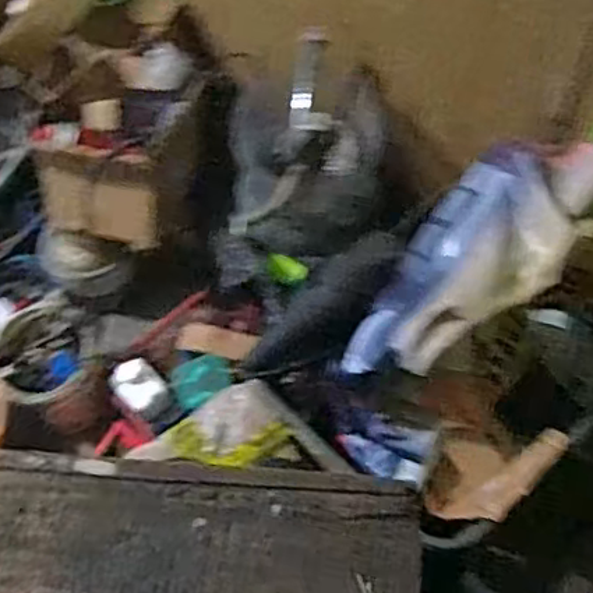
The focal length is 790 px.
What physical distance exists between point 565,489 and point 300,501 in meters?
0.708

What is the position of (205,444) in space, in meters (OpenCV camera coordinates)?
(-0.130, 0.212, 1.139)

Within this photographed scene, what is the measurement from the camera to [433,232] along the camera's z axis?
3.788 feet

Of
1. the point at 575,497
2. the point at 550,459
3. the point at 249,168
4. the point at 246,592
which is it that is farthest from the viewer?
the point at 249,168

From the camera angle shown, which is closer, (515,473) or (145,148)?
(515,473)

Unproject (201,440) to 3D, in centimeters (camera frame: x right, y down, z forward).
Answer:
(-13.6, 20.6, 114.1)

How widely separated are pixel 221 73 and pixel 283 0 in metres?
0.236

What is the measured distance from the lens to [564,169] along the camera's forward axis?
109.2 centimetres

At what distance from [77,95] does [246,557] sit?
3.125ft

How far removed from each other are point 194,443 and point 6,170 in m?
0.749

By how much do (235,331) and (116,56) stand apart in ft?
1.852

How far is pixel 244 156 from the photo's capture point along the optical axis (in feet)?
4.352

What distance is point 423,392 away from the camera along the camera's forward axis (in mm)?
1176

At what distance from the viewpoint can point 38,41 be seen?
4.961 feet

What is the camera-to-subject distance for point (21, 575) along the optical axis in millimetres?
615

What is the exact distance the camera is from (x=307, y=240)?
134.8 cm

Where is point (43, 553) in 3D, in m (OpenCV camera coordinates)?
(-0.197, 0.200, 0.622)

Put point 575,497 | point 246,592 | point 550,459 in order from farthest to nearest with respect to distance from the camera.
1. point 575,497
2. point 550,459
3. point 246,592

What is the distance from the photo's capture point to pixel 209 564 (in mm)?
618

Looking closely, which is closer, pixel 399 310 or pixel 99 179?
pixel 399 310

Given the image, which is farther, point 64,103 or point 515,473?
point 64,103

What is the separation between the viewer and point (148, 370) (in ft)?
4.692

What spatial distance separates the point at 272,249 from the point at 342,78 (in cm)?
31.1
